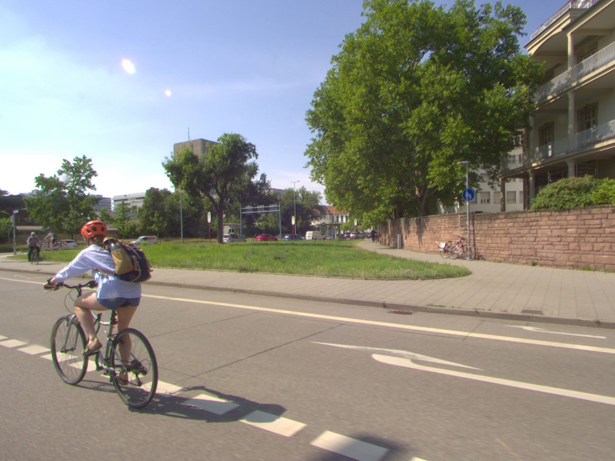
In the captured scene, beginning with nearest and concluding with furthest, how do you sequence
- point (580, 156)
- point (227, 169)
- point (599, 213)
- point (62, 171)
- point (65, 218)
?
1. point (599, 213)
2. point (580, 156)
3. point (227, 169)
4. point (65, 218)
5. point (62, 171)

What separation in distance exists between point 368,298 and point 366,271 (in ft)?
12.5

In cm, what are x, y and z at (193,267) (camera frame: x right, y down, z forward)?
(-487, 153, 1699)

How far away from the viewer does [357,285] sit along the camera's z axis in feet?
37.9

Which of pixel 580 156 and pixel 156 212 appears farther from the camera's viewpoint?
pixel 156 212

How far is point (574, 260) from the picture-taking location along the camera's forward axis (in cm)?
1451

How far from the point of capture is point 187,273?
15.4 meters

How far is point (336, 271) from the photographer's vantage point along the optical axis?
13883mm

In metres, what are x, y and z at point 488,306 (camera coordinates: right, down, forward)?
(3.86, 1.55, 8.39)

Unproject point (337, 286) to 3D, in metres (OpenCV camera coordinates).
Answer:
(0.87, 1.55, 11.41)

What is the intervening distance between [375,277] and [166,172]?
31.7 meters

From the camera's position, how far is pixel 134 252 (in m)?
3.47

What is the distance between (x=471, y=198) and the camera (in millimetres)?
19389

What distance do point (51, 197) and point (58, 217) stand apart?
3314mm

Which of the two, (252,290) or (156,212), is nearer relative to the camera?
(252,290)

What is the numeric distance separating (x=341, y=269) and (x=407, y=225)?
1734 cm

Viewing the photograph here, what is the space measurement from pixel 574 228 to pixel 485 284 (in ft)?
19.7

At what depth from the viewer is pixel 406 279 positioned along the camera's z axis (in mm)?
12259

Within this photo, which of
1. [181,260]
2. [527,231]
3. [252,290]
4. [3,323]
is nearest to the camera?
[3,323]

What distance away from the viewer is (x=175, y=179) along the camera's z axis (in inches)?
1520

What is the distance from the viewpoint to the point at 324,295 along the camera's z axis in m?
10.1

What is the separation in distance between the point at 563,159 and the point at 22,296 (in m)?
30.6

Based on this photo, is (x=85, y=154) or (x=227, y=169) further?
(x=85, y=154)
